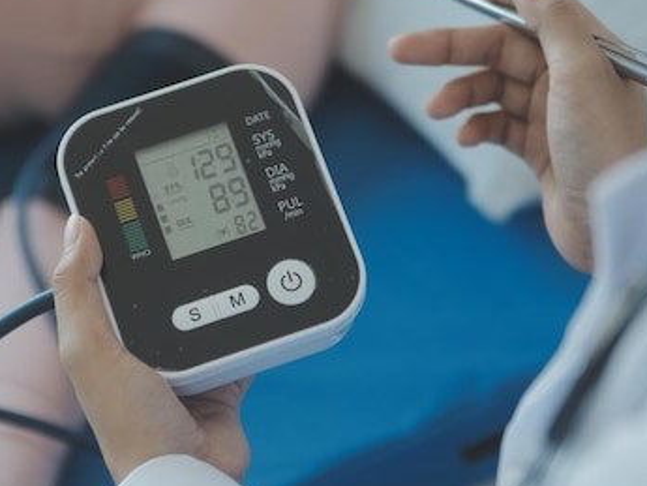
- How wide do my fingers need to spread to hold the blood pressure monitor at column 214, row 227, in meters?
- 0.111 meters
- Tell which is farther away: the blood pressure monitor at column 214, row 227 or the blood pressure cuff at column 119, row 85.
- the blood pressure cuff
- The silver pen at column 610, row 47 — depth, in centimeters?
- 74.8 centimeters
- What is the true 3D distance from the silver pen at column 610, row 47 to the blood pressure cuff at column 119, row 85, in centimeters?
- 31.7 centimeters
